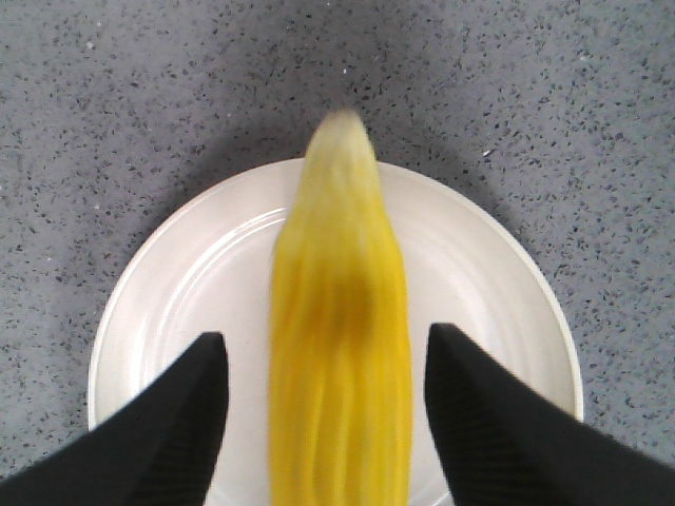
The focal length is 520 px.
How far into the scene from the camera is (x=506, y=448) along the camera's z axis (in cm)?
7.8

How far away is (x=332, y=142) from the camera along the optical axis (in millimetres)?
207

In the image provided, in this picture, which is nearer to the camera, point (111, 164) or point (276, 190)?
point (276, 190)

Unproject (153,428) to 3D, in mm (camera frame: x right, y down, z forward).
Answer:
(-26, 30, 79)

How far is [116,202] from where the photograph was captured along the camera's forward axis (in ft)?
0.789

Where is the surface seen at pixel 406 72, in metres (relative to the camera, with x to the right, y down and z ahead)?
(0.036, -0.071, 0.232)

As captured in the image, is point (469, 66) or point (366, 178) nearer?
point (366, 178)

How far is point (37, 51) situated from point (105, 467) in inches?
9.33

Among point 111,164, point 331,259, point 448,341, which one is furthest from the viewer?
point 111,164

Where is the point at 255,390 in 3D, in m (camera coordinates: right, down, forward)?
(-0.031, 0.071, 0.230)

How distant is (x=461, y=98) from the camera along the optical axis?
229mm

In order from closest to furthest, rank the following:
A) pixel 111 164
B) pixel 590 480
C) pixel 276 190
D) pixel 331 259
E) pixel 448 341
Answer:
pixel 590 480 < pixel 448 341 < pixel 331 259 < pixel 276 190 < pixel 111 164

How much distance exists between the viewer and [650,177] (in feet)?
0.728

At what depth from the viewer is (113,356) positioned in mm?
219

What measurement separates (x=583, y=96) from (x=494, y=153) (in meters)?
0.045

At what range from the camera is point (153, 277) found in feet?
0.717

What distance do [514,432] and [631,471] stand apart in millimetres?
16

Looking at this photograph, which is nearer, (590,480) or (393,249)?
(590,480)

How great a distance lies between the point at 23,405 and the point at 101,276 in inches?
2.81

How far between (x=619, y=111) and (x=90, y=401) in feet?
0.843

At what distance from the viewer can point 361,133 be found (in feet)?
0.694

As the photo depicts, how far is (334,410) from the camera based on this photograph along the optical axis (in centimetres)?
16.6

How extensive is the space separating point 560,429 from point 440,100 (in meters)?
0.176
